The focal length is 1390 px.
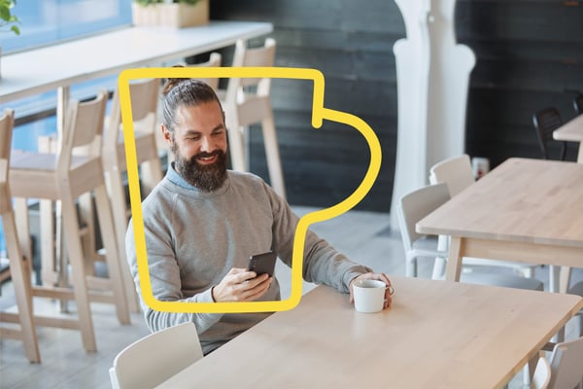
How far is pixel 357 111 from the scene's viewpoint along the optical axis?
799 cm

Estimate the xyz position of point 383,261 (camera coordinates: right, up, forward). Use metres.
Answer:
(0.46, -0.33, 6.90)

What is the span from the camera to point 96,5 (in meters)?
7.50

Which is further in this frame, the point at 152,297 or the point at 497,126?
the point at 497,126

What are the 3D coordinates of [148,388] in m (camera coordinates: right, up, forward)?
(-0.30, -0.41, 2.95)

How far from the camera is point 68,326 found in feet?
18.0

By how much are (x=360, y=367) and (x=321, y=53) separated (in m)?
5.28

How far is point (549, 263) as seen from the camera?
4071mm

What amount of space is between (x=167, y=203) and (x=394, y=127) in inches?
185

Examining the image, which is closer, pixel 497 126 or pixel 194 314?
pixel 194 314

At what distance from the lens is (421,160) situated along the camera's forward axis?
7.23 meters

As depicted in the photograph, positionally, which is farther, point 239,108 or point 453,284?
point 239,108

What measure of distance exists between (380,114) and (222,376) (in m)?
5.24

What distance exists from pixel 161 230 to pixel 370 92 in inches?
186

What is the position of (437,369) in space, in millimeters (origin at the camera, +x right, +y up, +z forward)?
(299, -356, 2835)

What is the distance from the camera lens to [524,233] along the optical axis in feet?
13.4

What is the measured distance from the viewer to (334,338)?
3.07 meters

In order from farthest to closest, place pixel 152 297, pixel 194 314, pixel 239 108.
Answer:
pixel 239 108 → pixel 194 314 → pixel 152 297

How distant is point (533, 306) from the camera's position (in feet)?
10.8

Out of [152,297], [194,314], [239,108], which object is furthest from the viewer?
[239,108]

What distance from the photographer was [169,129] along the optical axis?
297 cm

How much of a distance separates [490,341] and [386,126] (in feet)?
16.3

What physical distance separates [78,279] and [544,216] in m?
1.92
